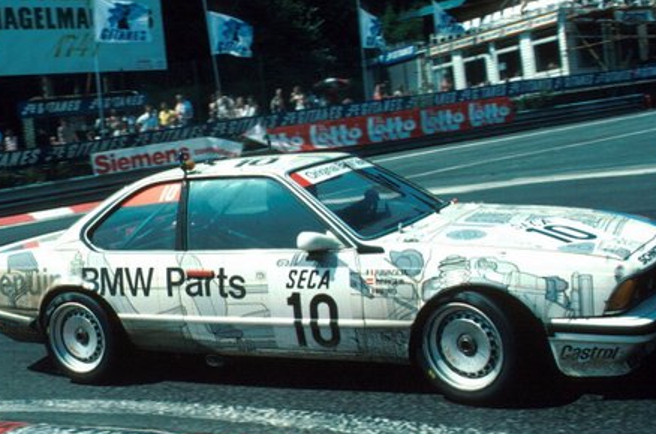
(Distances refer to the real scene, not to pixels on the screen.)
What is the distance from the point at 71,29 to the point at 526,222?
2701cm

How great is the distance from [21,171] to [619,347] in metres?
15.5

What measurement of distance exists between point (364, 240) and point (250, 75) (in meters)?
21.9

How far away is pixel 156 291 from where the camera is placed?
5.45 metres

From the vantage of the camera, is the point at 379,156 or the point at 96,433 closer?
the point at 96,433

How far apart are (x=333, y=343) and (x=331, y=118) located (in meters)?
18.0

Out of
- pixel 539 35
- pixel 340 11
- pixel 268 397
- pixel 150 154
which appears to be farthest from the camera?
pixel 340 11

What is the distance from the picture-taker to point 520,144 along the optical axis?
2082cm

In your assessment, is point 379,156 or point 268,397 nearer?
point 268,397

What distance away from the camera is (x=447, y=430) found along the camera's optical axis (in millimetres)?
4397

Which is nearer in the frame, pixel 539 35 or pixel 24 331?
pixel 24 331

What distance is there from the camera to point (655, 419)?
14.0ft

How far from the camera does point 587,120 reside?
28.4 metres

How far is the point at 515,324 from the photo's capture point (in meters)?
4.48

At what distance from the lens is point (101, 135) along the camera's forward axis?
2013 cm

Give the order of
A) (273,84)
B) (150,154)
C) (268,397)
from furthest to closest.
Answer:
(273,84) → (150,154) → (268,397)

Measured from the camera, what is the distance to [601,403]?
452 centimetres

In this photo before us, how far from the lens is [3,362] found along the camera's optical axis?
21.0ft

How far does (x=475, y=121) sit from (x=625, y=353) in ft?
71.7

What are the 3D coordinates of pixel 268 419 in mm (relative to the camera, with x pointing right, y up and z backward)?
(-312, -1066, -4820)

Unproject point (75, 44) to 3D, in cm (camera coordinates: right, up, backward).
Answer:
(-821, 563, -2956)

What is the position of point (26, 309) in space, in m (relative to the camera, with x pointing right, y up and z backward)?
(-1.96, -0.60, -5.86)

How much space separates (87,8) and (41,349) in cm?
2540
